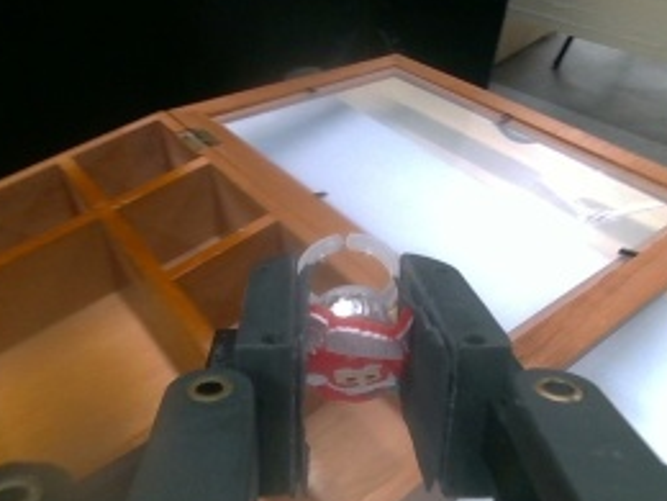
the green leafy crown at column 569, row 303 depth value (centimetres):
Not in view.
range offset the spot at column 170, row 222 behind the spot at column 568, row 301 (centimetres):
7.2
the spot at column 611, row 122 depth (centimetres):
166.9
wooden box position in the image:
column 11, row 345
